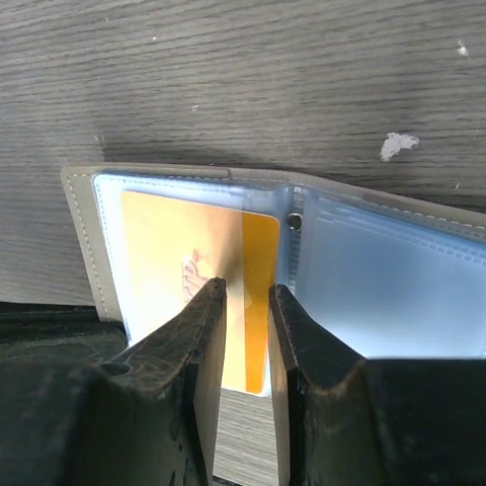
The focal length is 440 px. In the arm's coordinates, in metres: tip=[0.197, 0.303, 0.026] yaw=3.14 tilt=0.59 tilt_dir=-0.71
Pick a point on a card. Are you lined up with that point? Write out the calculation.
Card: pixel (196, 242)
Spot straight below the gripper: (245, 294)
Gap right in the picture ≈ -0.017 m
Gap up in the picture ≈ 0.017 m
Picture right, in the arm's axes = (cos(yaw), sin(yaw)) = (cos(3.14), sin(3.14)) = (-1.000, 0.002)
Picture up, in the arm's axes = (-sin(yaw), cos(yaw)) = (-0.002, -1.000)
Move = gap right · picture right + gap up · picture up = -0.017 · (-1.000, 0.002) + 0.017 · (-0.002, -1.000) = (0.017, -0.017) m
Target = tip + move = (0.197, 0.303) + (0.017, -0.017) = (0.214, 0.286) m
Length of the move = √(0.017² + (-0.017)²) = 0.024 m
Lined up (within 0.02 m)? 0.024 ≥ 0.02, so no
